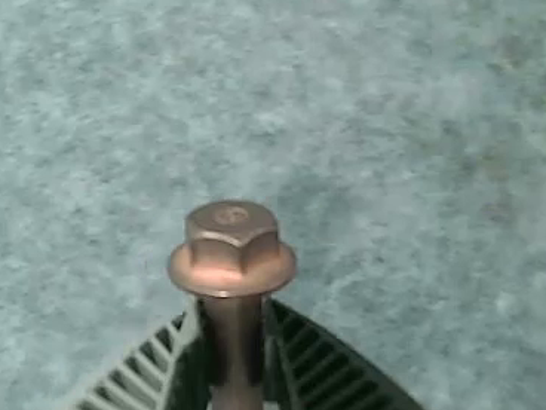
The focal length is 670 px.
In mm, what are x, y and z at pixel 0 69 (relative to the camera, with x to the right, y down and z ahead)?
(-58, -29, 148)

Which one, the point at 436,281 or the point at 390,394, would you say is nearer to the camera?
the point at 390,394

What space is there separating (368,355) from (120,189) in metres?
0.064

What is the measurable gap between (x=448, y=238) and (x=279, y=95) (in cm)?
4.9

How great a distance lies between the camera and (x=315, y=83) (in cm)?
15.2

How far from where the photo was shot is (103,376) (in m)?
0.102

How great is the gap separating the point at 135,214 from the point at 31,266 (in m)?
0.024

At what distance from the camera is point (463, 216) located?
0.486 ft

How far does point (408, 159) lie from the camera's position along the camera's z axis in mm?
150

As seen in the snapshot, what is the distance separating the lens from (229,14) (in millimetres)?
154

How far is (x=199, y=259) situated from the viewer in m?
0.111

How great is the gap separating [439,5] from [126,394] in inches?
4.44

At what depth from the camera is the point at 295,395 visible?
10.0 centimetres

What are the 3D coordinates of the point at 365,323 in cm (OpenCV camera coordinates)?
(2.0, 2.5, 14.2)

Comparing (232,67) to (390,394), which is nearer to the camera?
(390,394)

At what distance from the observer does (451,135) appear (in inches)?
5.97

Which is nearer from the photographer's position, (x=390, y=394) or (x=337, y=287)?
(x=390, y=394)

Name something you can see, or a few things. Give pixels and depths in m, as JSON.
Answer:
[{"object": "bolt", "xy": [233, 260], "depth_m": 0.108}]
